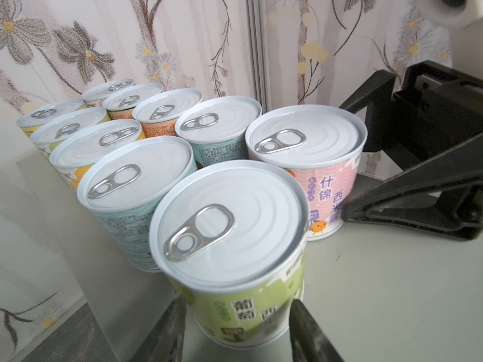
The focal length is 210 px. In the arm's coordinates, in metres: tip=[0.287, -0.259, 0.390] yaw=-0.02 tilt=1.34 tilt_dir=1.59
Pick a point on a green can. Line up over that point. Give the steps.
Green can: at (232, 228)
Spot straight below the gripper: (235, 307)
Offset right in the image ≈ 0.003 m
Offset up in the image ≈ 0.022 m
Image right, in the arm's axes = (cos(yaw), sin(yaw)) = (cos(-0.02), sin(-0.02)) = (1.000, -0.020)
Image up, in the arm's axes = (-sin(yaw), cos(yaw)) = (0.020, 1.000)
Move = offset right × image right + offset up × image up = 0.003 × (1.000, -0.020) + 0.022 × (0.020, 1.000) = (0.003, 0.022) m
Goal = tip + move = (0.287, -0.259) + (0.003, 0.022) = (0.290, -0.237) m
Distance to move = √(0.003² + 0.022²) = 0.022 m
Already lined up (within 0.02 m)? 0.022 ≥ 0.02, so no
